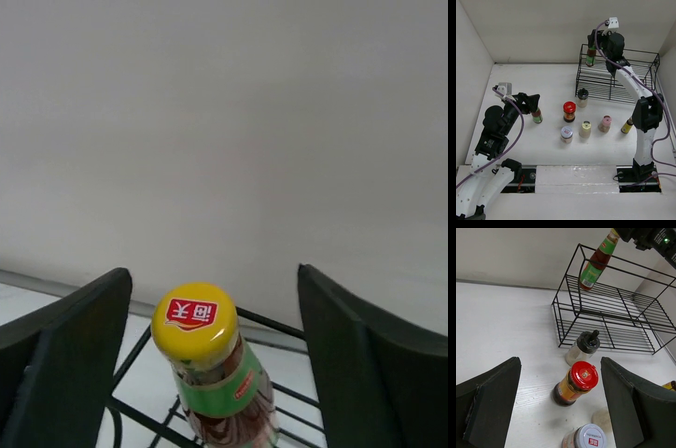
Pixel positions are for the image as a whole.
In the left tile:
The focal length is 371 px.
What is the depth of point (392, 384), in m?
0.065
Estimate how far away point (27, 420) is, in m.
0.074
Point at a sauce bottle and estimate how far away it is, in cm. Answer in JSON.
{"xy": [206, 373], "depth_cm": 14.5}
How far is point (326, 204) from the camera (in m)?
0.313
